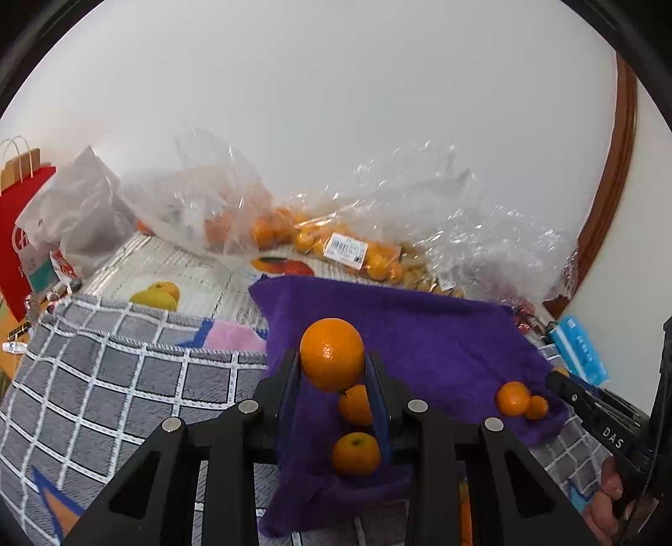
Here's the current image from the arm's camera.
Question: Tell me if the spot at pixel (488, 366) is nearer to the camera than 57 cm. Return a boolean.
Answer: true

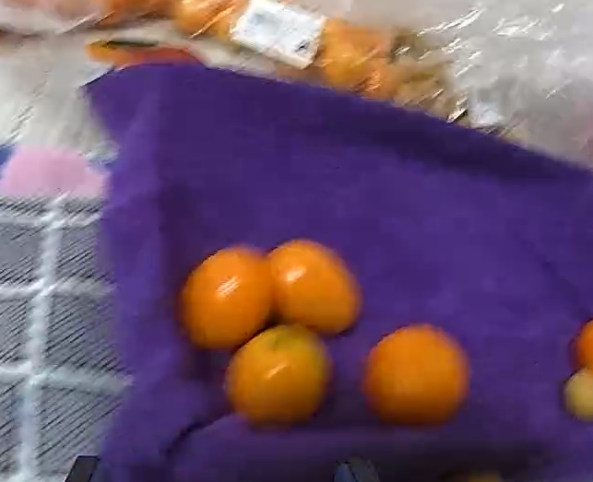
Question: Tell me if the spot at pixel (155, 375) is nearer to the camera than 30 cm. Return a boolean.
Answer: true

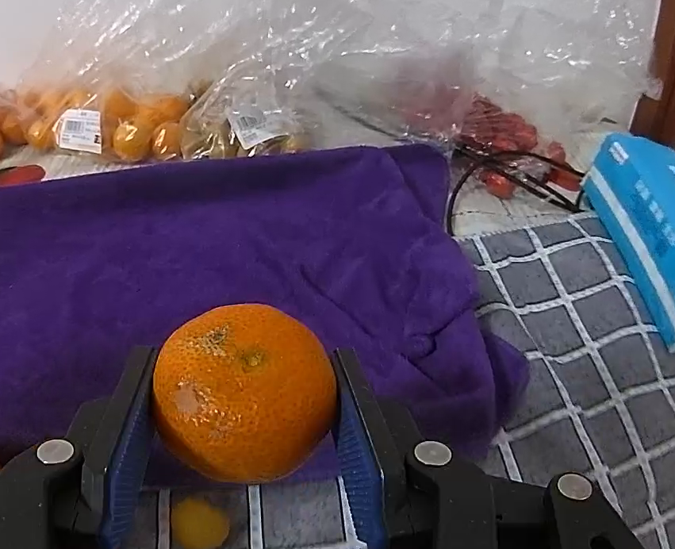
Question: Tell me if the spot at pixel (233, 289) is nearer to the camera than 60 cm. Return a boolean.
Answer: true

